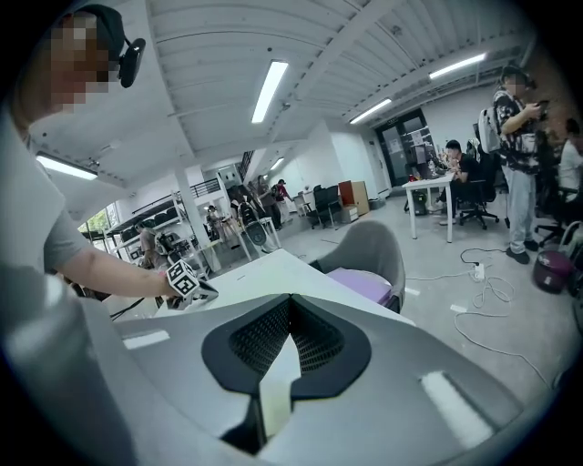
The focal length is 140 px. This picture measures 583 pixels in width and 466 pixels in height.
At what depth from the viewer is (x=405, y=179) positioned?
12.741 ft

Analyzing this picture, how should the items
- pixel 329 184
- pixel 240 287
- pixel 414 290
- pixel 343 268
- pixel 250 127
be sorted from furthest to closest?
pixel 329 184 > pixel 250 127 > pixel 414 290 > pixel 343 268 > pixel 240 287

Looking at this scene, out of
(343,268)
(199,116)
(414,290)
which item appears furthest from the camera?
(199,116)

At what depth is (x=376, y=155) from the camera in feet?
13.26

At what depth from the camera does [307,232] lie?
3.59 meters

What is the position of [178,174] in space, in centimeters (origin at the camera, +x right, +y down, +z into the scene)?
(-266.7, -124.6, 257.6)

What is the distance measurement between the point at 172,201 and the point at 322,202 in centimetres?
342.9

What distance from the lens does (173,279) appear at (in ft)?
1.04

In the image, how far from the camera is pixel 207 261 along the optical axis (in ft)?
9.25

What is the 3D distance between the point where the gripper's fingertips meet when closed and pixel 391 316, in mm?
252

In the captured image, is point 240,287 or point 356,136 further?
point 356,136

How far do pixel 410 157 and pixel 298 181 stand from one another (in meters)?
4.01

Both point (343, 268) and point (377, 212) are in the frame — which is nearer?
point (343, 268)

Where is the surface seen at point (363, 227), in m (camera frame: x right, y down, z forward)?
(0.353, 0.004, 0.647)

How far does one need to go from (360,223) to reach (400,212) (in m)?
2.89

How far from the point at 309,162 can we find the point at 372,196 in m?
2.23

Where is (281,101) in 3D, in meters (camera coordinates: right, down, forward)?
(-0.198, -2.332, 2.020)

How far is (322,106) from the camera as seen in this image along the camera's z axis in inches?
100.06

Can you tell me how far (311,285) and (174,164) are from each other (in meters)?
3.90

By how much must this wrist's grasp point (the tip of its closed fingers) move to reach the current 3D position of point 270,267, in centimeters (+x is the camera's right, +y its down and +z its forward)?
(-9.5, 12.9, 50.1)

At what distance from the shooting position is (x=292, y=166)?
479.4 cm

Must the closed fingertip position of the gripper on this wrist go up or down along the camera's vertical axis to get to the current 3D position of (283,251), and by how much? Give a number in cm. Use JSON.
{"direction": "down", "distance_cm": 7.9}

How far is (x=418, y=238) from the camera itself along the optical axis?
154.0cm

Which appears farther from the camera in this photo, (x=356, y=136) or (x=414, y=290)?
(x=356, y=136)

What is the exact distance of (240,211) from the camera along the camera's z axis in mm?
2378

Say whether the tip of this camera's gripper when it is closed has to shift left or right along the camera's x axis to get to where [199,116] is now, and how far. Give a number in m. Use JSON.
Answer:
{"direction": "left", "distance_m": 1.551}

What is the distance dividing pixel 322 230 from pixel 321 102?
300.3 cm
